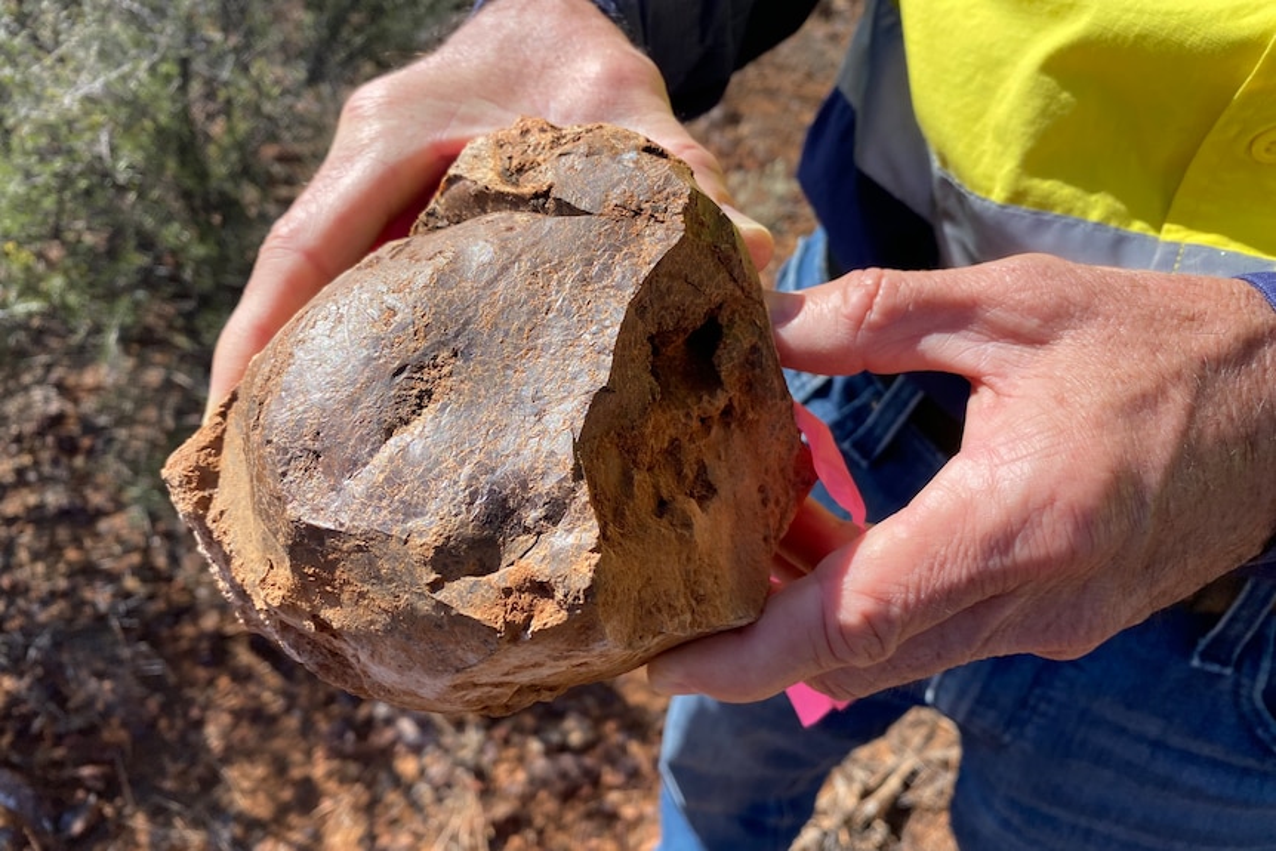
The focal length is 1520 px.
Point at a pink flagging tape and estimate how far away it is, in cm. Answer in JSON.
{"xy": [853, 506], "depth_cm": 41.5}
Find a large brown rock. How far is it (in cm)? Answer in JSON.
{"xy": [511, 437], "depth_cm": 31.5}
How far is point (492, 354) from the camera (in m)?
0.325
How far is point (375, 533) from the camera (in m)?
0.314
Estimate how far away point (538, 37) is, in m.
0.424
